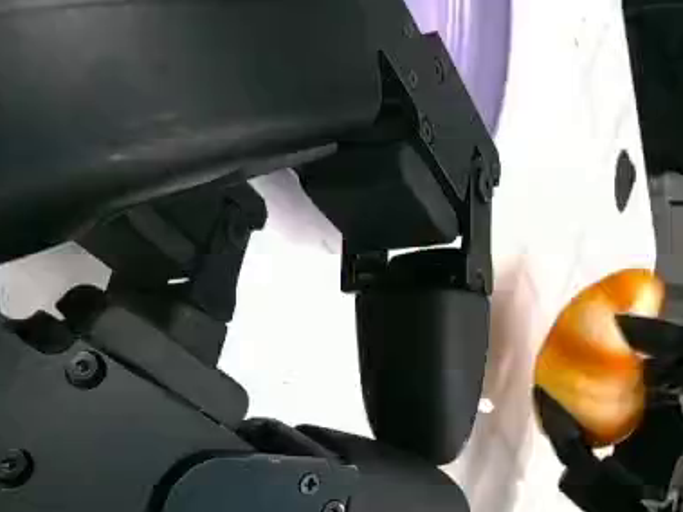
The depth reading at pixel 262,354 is 24.4 centimetres.
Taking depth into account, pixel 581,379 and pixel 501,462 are 13.6 centimetres apart.
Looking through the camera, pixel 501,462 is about 44.2 centimetres away.
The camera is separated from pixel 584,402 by 32.8 centimetres.
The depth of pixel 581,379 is 32.9 centimetres.
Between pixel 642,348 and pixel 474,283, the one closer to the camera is pixel 474,283.
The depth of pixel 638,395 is 32.5 centimetres.
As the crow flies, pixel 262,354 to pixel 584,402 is 17.0 centimetres.
